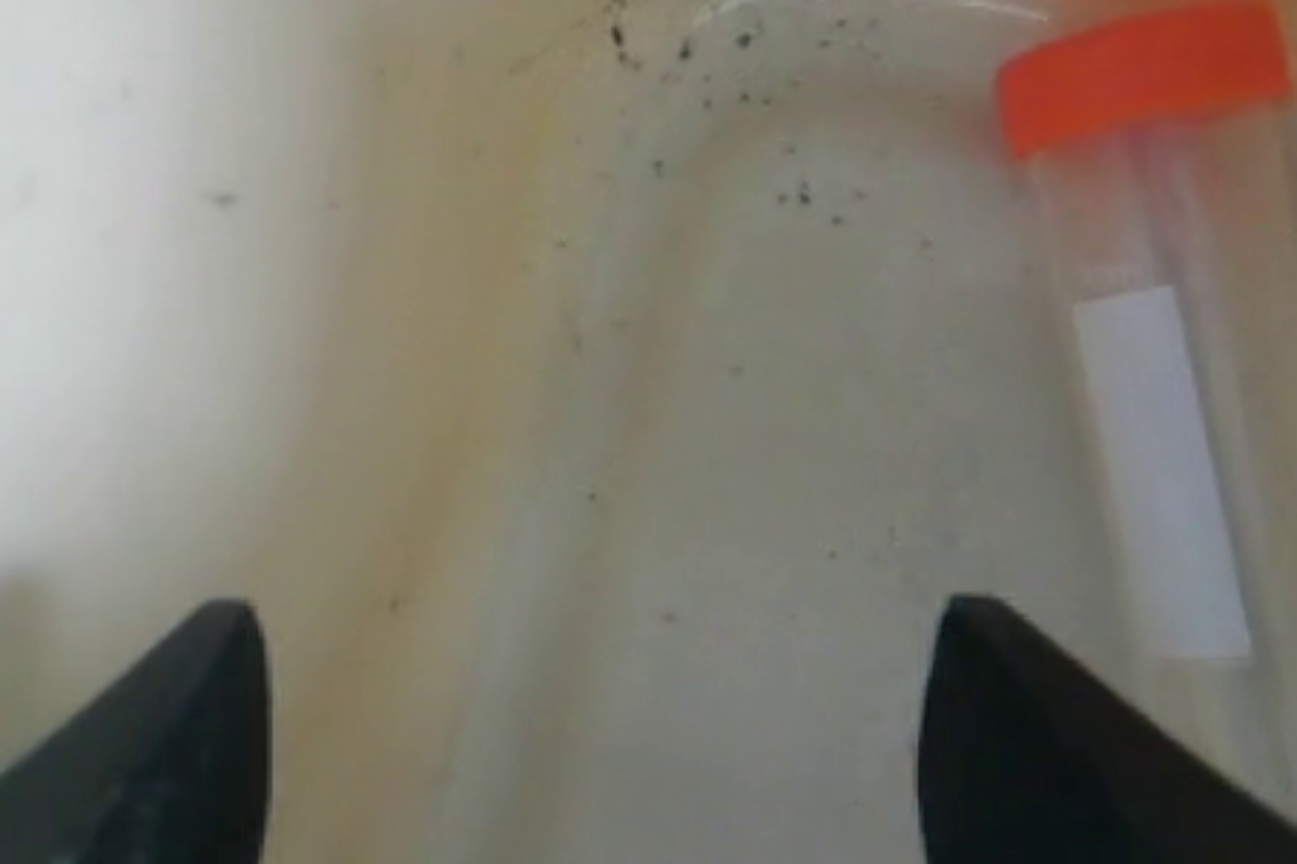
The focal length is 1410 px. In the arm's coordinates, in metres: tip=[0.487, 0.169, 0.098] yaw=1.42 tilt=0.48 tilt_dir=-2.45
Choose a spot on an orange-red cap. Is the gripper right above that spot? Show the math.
Orange-red cap: at (1212, 55)
Where the gripper would land: (823, 519)
Gap right in the picture ≈ 0.050 m
Gap up in the picture ≈ 0.064 m
Picture right, in the arm's axes = (cos(yaw), sin(yaw)) = (cos(1.42), sin(1.42)) = (0.150, 0.989)
Picture up, in the arm's axes = (-sin(yaw), cos(yaw)) = (-0.989, 0.150)
Move = gap right · picture right + gap up · picture up = 0.050 · (0.150, 0.989) + 0.064 · (-0.989, 0.150) = (-0.056, 0.059) m
Goal = tip + move = (0.487, 0.169) + (-0.056, 0.059) = (0.431, 0.228) m
Length of the move = √((-0.056)² + 0.059²) = 0.081 m
Lined up (within 0.02 m)? 0.081 ≥ 0.02, so no
